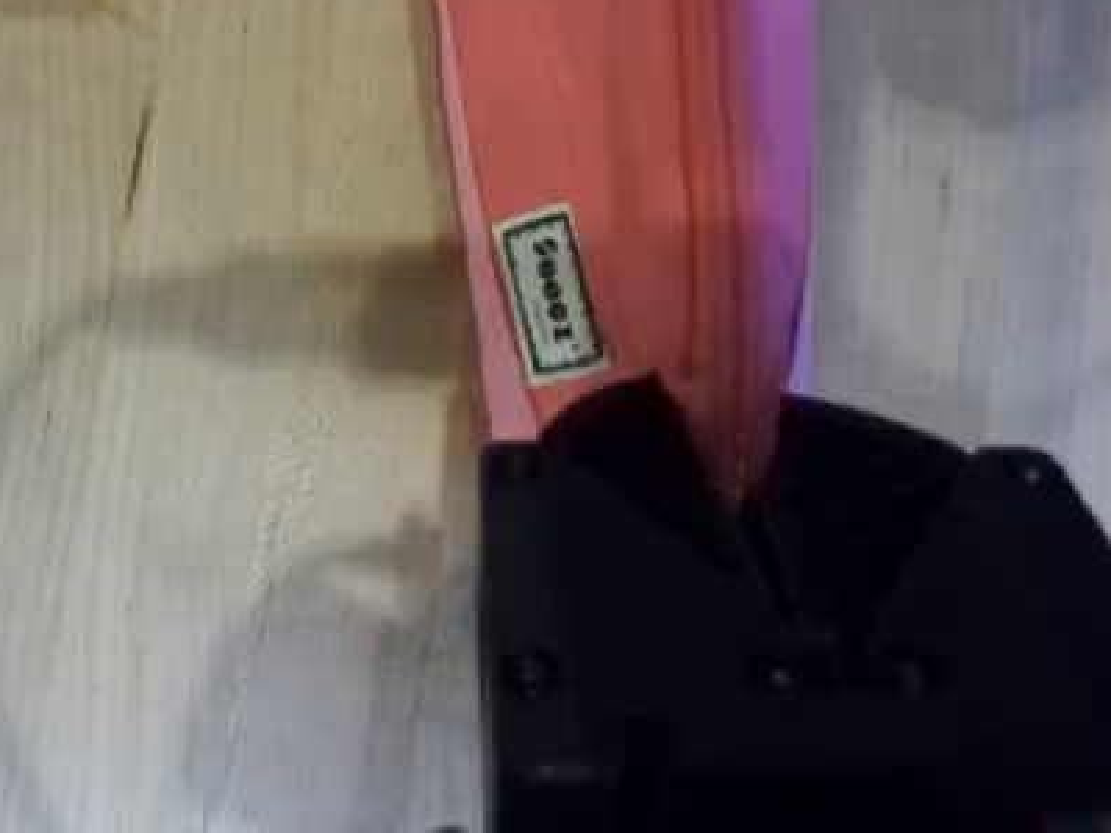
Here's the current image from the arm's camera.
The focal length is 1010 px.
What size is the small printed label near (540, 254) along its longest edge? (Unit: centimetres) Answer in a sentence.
I'd put the small printed label near (540, 254) at 3.6 centimeters.
